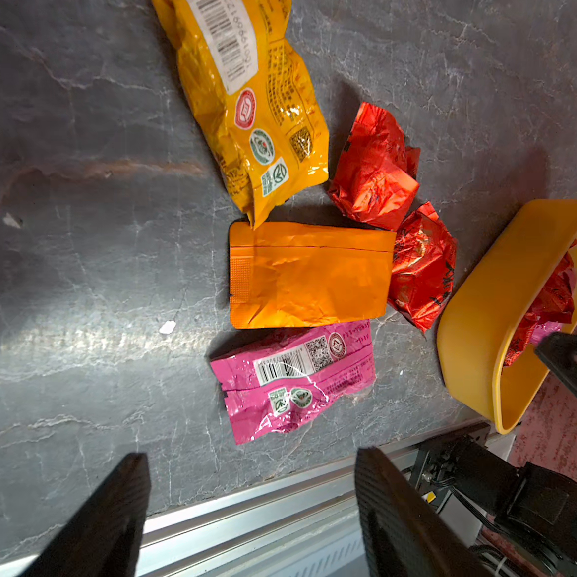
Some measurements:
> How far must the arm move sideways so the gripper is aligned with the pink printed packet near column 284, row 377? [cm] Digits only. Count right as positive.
1.9
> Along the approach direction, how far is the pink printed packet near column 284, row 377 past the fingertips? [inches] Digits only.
3.4
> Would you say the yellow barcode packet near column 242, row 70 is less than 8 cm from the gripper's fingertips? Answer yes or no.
no
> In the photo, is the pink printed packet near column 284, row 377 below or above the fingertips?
above
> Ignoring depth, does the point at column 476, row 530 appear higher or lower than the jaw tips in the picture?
lower
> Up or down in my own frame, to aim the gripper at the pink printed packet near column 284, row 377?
down
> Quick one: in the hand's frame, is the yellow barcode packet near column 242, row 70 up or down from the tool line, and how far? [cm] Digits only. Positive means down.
-9.7
